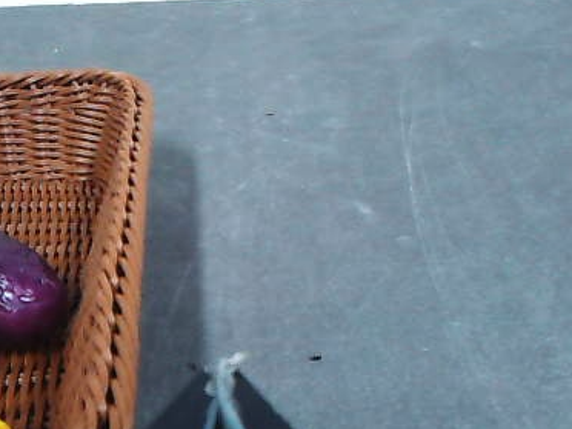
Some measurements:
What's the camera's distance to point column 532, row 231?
37.8 centimeters
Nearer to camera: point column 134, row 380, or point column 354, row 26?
Point column 134, row 380
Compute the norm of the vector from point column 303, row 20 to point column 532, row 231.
35.8 centimeters
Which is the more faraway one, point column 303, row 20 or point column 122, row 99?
Point column 303, row 20
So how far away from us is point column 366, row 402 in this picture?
27.6 centimeters
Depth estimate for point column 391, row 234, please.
37.3 centimeters
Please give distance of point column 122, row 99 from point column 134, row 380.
20.2 centimeters
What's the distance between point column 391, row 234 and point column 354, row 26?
32.9 centimeters
